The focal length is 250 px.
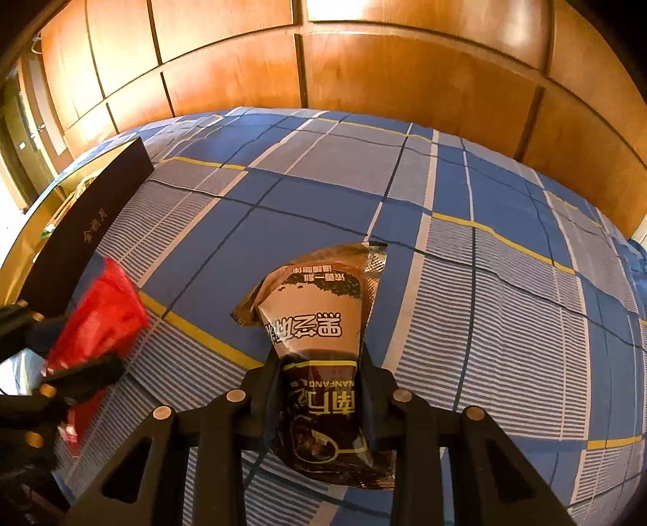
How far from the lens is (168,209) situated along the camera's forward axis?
19.8 cm

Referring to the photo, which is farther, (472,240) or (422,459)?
(472,240)

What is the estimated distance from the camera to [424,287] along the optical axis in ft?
0.465

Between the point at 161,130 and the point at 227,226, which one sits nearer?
the point at 227,226

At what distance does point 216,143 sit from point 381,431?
34.5cm

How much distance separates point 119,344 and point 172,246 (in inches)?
3.80

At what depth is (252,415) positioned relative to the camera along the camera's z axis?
0.070 metres

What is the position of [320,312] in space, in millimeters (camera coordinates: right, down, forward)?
(1, 12, 102)

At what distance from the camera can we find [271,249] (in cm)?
16.4

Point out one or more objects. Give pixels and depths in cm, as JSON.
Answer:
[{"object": "brown packet", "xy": [319, 348], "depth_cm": 9.4}]

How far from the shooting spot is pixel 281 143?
25.6 cm

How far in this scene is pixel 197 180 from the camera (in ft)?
0.727

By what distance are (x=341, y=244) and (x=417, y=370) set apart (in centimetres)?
9.4

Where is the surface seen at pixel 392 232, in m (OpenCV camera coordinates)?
(0.053, -0.037, 0.170)

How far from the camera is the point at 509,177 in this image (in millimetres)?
223

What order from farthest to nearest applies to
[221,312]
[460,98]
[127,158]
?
[460,98]
[127,158]
[221,312]

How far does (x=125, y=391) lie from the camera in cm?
10.4

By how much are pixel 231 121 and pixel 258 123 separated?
0.194 feet
